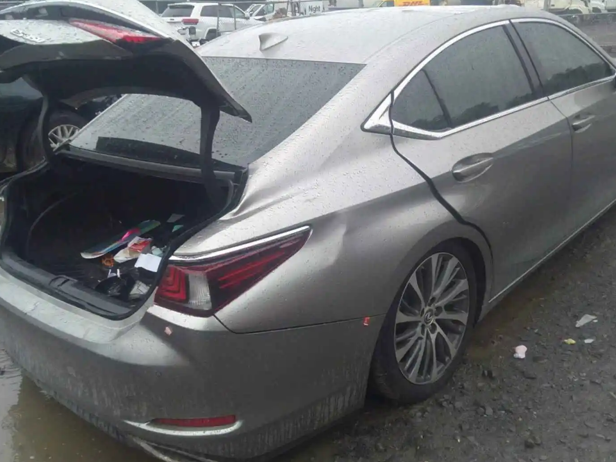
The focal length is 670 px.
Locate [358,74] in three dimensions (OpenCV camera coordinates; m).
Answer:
(0.21, -0.66, 2.78)

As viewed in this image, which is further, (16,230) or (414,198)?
(16,230)

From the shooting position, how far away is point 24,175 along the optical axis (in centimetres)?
318

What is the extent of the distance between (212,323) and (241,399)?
300 mm

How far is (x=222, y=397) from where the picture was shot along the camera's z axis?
7.21 ft

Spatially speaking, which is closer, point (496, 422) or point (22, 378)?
point (496, 422)

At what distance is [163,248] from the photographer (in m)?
3.02

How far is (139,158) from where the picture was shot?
2.86 metres

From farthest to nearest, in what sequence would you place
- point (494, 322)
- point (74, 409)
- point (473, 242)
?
1. point (494, 322)
2. point (473, 242)
3. point (74, 409)

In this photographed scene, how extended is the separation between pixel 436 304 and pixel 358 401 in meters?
0.58

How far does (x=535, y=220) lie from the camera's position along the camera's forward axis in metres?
3.44

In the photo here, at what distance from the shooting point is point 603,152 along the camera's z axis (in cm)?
409

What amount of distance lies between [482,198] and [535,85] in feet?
3.19

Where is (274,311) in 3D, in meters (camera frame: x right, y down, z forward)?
(-0.11, 0.26, 2.19)

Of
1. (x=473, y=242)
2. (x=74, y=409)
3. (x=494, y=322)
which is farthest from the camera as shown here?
(x=494, y=322)

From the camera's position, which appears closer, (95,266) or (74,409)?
(74,409)

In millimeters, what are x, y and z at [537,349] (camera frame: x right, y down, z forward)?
(1177, 607, 3410)

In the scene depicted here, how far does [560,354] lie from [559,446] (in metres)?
0.74

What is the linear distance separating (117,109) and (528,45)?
223 cm

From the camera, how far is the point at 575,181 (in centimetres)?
378

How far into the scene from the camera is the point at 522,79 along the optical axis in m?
3.51

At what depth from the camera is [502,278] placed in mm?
3311

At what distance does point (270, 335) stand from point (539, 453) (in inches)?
49.7
